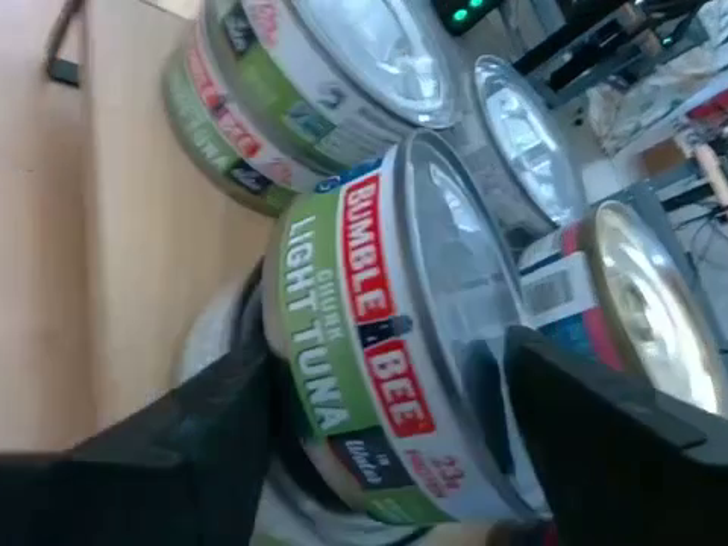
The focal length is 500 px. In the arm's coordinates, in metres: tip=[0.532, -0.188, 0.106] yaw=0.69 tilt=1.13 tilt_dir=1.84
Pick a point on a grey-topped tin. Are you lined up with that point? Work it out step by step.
Grey-topped tin: at (370, 349)
Spot straight below the gripper: (385, 357)
Gap right in the picture ≈ -0.020 m
Gap up in the picture ≈ -0.010 m
Picture right, in the arm's axes = (cos(yaw), sin(yaw)) = (cos(0.69), sin(0.69)) = (0.771, 0.637)
Picture up, in the arm's axes = (-sin(yaw), cos(yaw)) = (-0.637, 0.771)
Move = gap right · picture right + gap up · picture up = -0.020 · (0.771, 0.637) + (-0.010) · (-0.637, 0.771) = (-0.009, -0.020) m
Target = tip + move = (0.532, -0.188) + (-0.009, -0.020) = (0.523, -0.208) m
Distance to move = √((-0.009)² + (-0.020)²) = 0.022 m
Lined up (within 0.02 m)? 0.022 ≥ 0.02, so no
